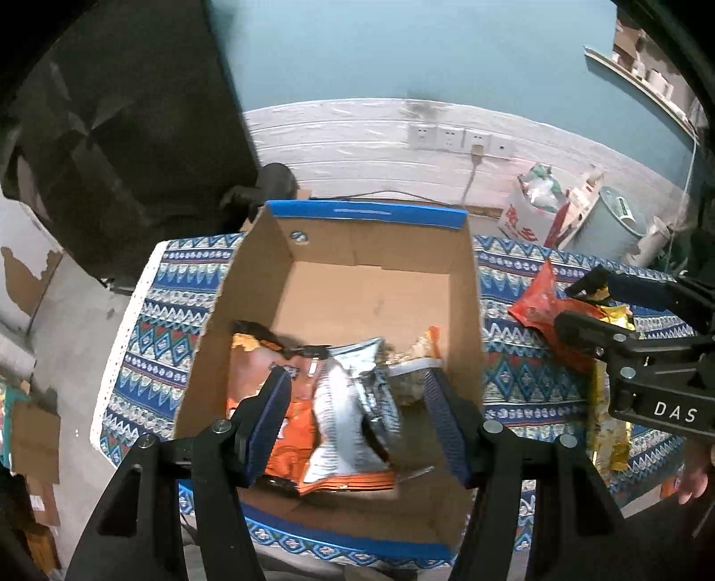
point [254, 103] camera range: 63 centimeters.
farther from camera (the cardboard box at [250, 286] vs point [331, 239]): Point [331, 239].
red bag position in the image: [536, 304]
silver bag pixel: [339, 402]
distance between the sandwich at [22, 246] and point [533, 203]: No sandwich in view.
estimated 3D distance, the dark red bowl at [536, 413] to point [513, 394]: Not in this picture.
